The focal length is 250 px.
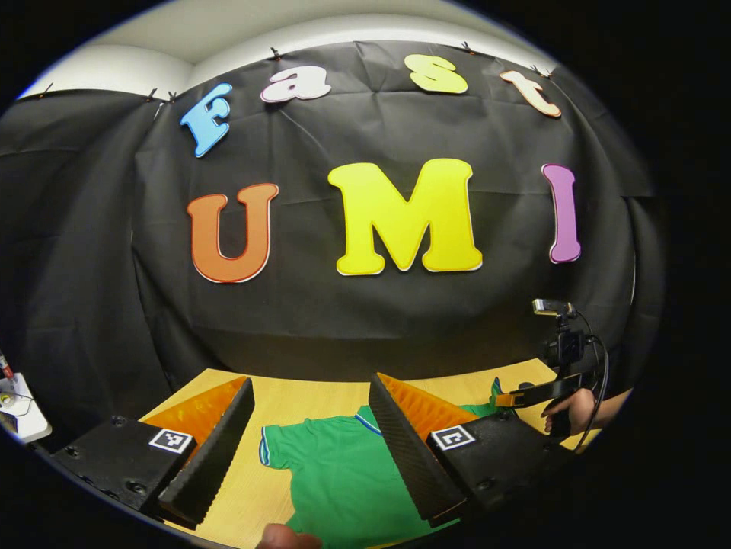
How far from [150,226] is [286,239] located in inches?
19.29

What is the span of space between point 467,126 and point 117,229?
1.124m

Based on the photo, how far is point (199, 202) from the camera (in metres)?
0.574

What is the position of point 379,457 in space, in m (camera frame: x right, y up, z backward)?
(0.052, -0.383, -0.332)

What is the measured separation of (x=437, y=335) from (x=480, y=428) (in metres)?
0.542

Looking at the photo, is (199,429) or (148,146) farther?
(148,146)

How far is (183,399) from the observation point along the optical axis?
426mm

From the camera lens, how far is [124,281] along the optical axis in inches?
19.27

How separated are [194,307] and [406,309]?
0.599 metres

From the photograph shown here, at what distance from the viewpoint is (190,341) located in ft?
1.952

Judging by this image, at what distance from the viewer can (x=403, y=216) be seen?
54.3 centimetres

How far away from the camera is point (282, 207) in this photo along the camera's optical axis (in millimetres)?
570

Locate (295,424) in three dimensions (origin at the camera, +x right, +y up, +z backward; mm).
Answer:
(-137, -380, -429)

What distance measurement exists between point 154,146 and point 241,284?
2.412ft

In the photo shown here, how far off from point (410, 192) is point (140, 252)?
84.3cm

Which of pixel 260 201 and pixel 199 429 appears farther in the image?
pixel 260 201

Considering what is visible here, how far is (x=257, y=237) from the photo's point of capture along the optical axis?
574mm

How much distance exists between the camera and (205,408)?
0.082 metres

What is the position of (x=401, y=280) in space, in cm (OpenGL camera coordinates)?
(8.6, -1.7, -56.6)

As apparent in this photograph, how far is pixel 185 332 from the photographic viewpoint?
589 millimetres
